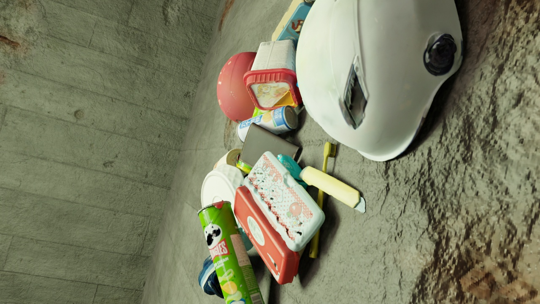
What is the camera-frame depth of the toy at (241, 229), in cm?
83.6
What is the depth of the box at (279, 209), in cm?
67.1
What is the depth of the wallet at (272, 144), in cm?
81.6
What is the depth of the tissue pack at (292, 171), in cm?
75.3
